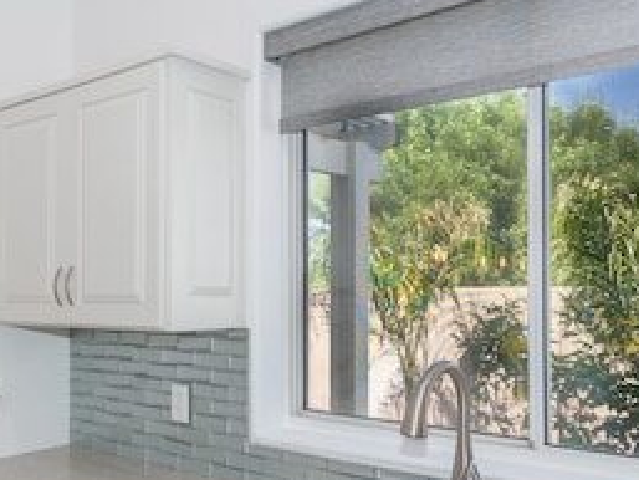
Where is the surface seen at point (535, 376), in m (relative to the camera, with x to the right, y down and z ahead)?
(0.52, 0.34, 1.96)

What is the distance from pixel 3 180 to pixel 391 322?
1.39 m

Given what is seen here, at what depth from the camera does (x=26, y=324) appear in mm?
2495

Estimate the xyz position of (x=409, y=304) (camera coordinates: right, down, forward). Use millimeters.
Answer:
(245, 184, 2241)

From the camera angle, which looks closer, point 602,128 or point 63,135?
point 602,128

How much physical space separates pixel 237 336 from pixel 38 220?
76 centimetres

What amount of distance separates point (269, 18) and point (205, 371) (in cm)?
110

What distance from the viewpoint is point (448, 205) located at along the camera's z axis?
85.1 inches

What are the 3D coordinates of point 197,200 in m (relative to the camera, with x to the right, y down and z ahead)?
(-0.36, -0.11, 2.21)

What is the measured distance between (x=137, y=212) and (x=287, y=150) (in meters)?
0.51

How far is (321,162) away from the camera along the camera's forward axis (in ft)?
7.90

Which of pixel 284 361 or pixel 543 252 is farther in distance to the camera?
pixel 284 361

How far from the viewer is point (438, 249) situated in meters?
2.18

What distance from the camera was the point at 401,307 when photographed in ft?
7.40

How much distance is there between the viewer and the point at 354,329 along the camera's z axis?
2339mm

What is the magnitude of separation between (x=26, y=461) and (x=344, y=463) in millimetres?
1180

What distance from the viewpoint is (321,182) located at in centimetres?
241

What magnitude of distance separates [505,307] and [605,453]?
0.41 metres

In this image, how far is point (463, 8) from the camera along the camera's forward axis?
6.51ft

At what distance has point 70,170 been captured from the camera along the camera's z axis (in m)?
2.34
